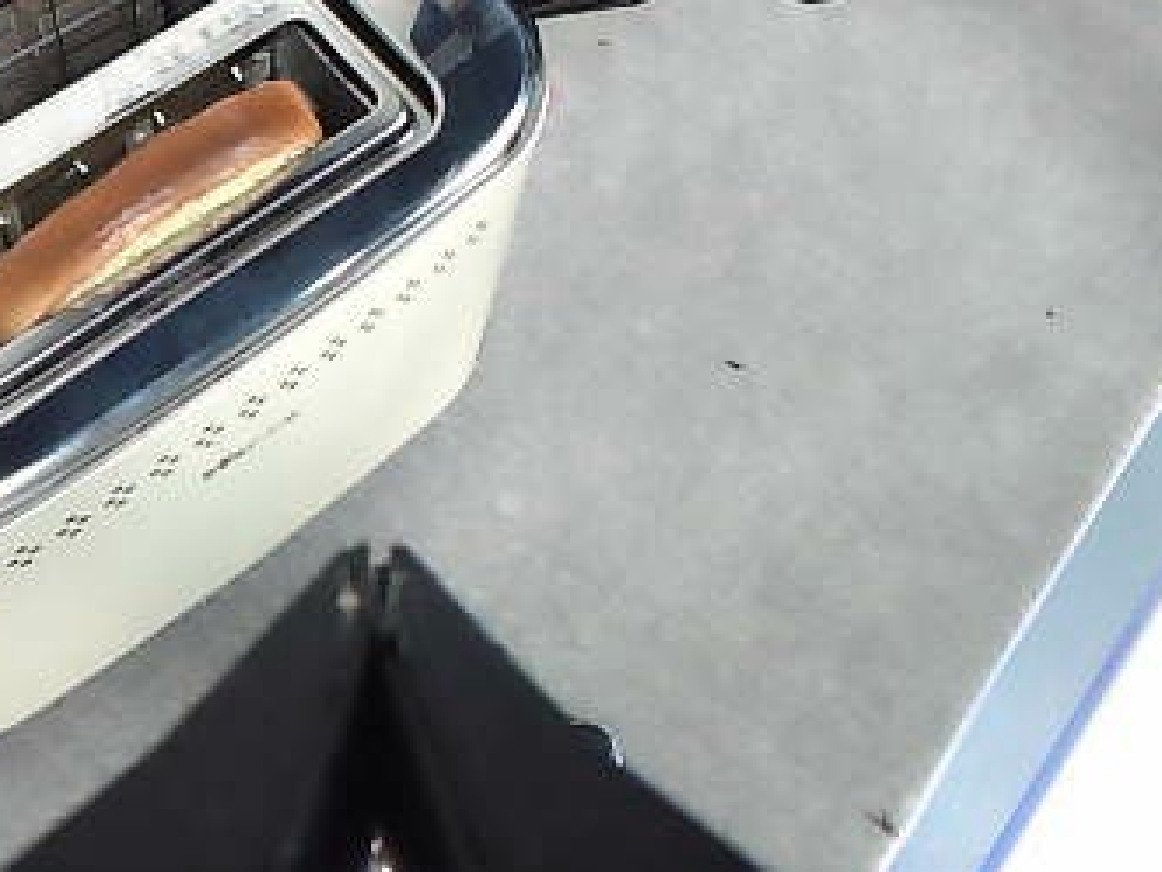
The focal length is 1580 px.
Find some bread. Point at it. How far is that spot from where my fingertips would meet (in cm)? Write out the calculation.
Where the fingertips would meet: pixel (372, 599), depth ≈ 13.3 cm
Bread: pixel (201, 169), depth ≈ 38.7 cm
Forward = object depth − fingertip depth = 38.7 − 13.3 = 25.4 cm
Right of the fingertips ≈ -4.2 cm
Down from the fingertips ≈ -5.3 cm
Total distance = √(forward² + right² + down²) = √(25.4² + (-4.2)² + (-5.3)²) = 26.3 cm
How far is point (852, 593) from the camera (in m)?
0.542
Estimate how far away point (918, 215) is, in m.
0.617
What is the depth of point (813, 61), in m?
0.649
